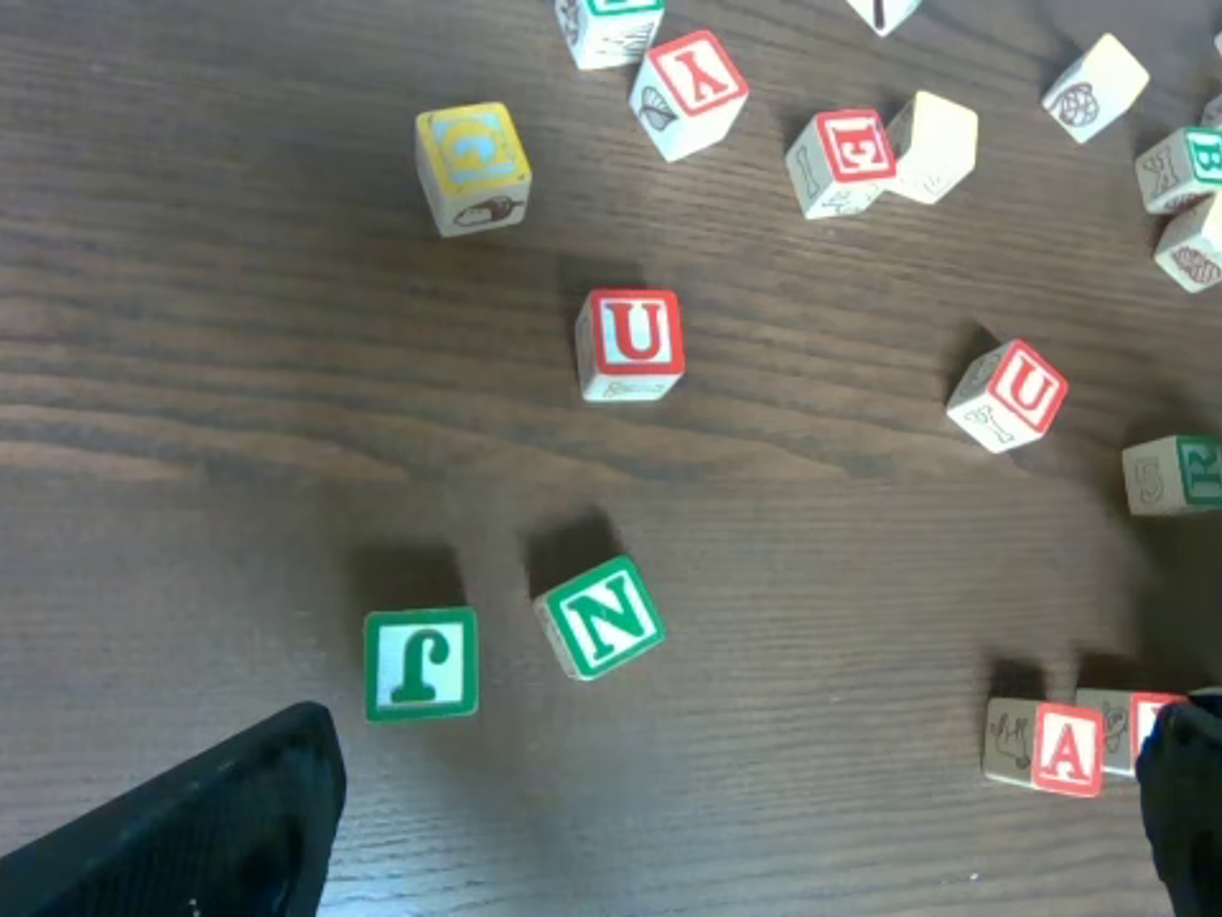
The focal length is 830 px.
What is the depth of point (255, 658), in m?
0.246
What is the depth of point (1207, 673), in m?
0.365
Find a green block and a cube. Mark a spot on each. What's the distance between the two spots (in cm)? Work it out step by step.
Green block: at (602, 615), depth ≈ 25.2 cm
Cube: at (469, 151), depth ≈ 26.9 cm
Offset across the image ≈ 15.5 cm
Depth offset = 26.9 - 25.2 = 1.7 cm
Straight-line distance = √(offset across the image² + depth offset²) = √(15.5² + 1.7²) = 15.6 cm
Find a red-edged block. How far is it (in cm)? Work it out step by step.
Location: (1070, 727)
Opposite edges: (1065, 793), (1071, 706)
Apparent size = √((1071 - 1065)² + (793 - 706)²) = 87 px
Real size ≈ 3.0 cm
Distance = focal length · real size / apparent size = 830 · 3.0 / 87 = 28.6 cm
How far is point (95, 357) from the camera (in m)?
0.248
